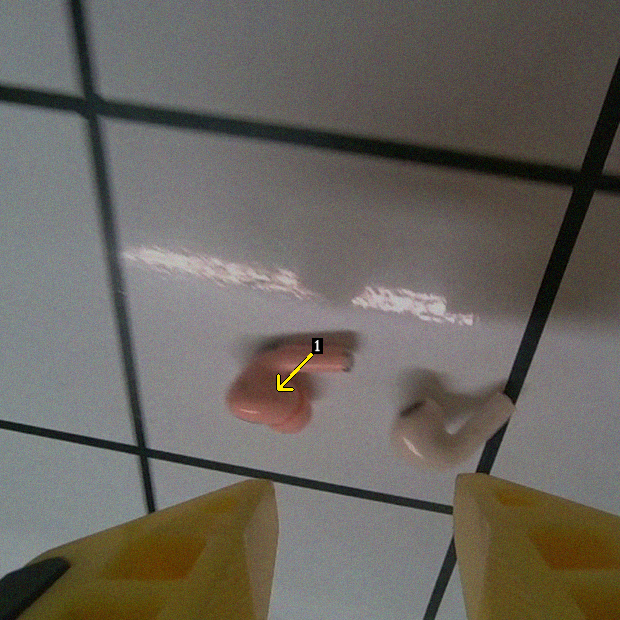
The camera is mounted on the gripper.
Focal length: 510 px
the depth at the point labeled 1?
5 in.
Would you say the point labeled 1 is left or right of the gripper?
Left.
